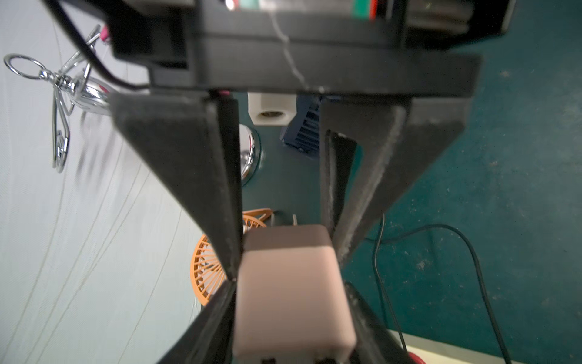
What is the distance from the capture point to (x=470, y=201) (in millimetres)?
216

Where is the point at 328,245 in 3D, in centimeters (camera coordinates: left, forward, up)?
(-1.6, 8.0, -2.5)

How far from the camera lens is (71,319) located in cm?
30.9

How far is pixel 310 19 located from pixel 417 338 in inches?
11.56

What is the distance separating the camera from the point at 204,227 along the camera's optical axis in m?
0.063

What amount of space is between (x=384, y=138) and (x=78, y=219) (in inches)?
19.38

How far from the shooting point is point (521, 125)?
0.667ft

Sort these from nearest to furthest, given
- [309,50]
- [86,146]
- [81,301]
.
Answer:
[309,50]
[81,301]
[86,146]

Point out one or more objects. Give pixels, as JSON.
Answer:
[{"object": "pinkish plug", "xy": [293, 302]}, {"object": "blue fan", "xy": [302, 132]}]

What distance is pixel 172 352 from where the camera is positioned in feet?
0.202

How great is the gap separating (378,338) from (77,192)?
1.625ft

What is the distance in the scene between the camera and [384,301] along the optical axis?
246mm

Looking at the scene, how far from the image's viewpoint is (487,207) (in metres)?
0.207

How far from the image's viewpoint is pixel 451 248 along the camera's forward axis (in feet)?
0.714

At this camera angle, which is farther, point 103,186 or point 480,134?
point 103,186

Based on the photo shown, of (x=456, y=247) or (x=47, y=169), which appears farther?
(x=47, y=169)

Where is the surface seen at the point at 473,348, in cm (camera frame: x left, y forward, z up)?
(-17.6, 19.3, -15.3)

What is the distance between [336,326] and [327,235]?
3.1cm
